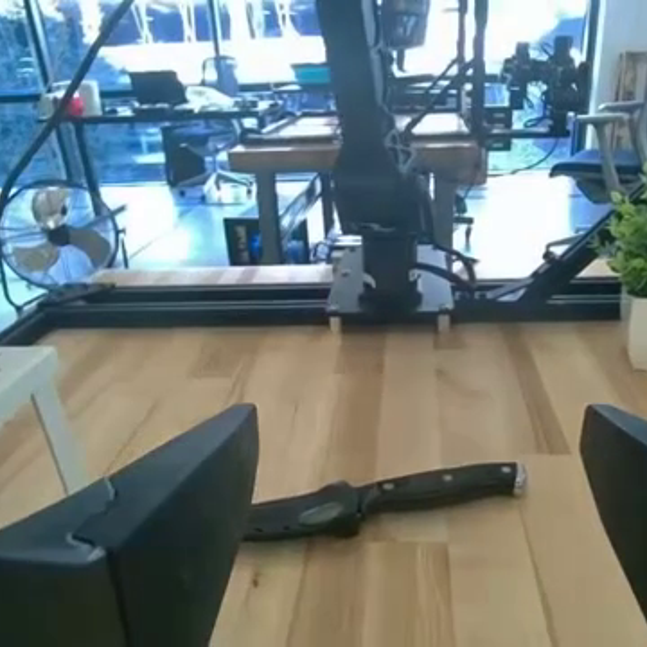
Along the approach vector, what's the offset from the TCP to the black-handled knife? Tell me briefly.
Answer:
Around 0.177 m forward.
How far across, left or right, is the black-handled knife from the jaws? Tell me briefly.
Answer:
Maybe 0.037 m to the left.
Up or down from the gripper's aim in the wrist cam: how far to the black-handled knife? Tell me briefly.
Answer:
A correction of 0.153 m down.
